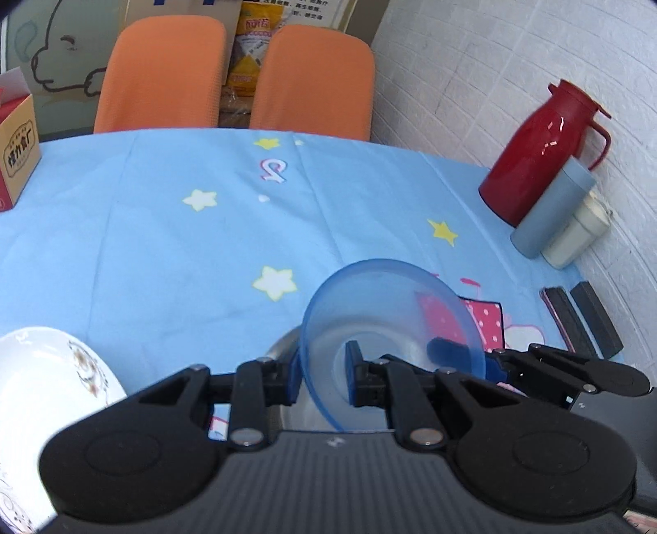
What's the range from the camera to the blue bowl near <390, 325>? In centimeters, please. 16.7 cm
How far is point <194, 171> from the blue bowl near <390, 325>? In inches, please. 11.7 in
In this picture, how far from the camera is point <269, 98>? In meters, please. 0.728 m
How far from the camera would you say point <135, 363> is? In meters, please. 0.178 m
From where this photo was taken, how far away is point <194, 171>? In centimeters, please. 32.5 cm
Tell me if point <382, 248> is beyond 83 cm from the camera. no
